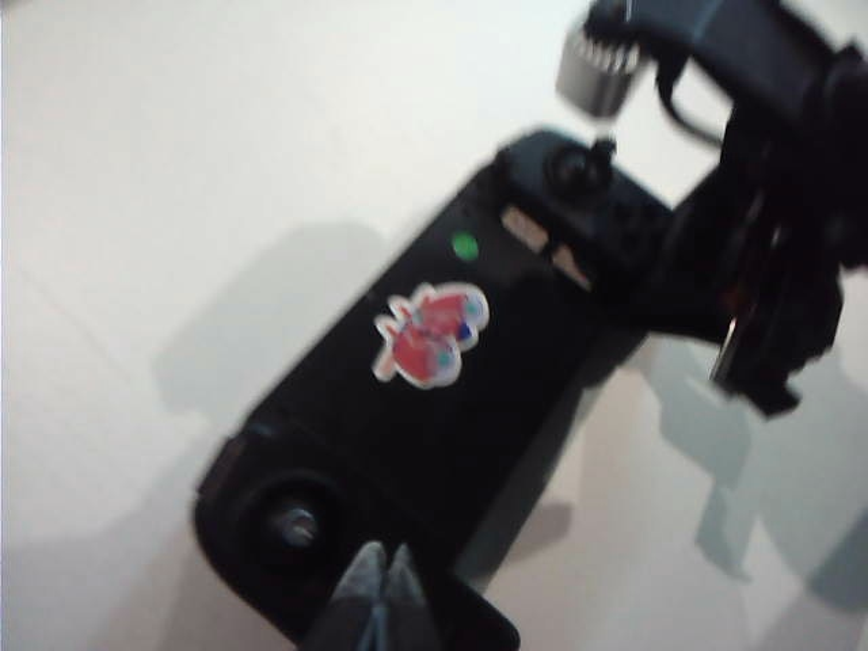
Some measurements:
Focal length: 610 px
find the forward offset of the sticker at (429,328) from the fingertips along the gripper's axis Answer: About 5.3 in, forward only.
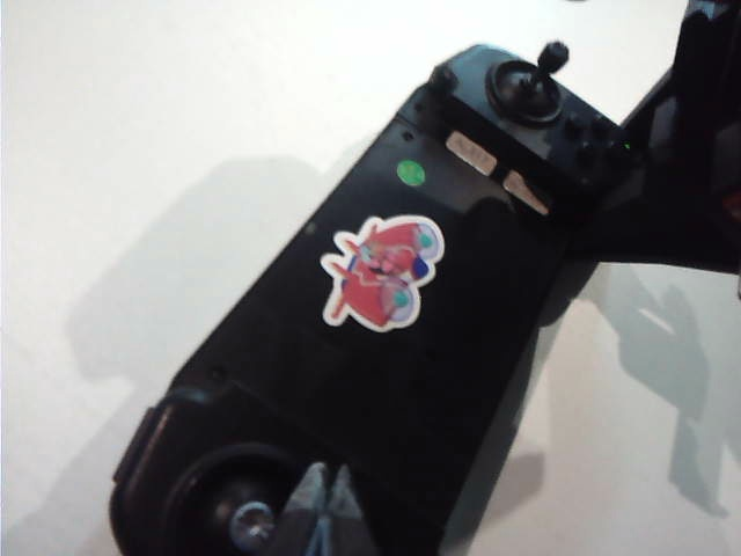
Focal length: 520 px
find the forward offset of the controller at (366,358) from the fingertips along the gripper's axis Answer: About 2.4 in, forward only.
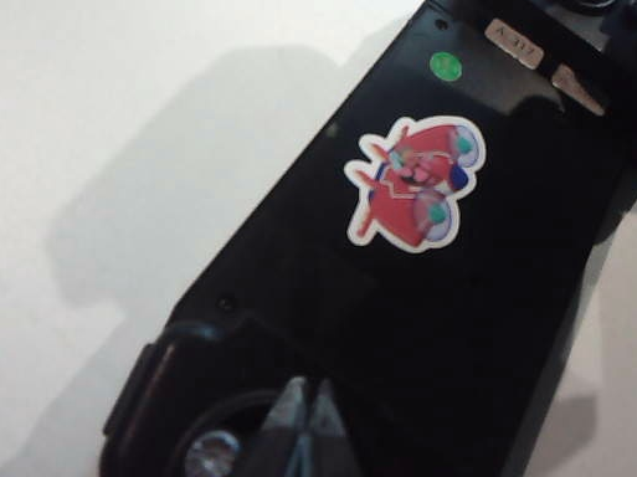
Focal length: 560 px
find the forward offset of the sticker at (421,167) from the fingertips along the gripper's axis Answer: About 2.9 in, forward only.
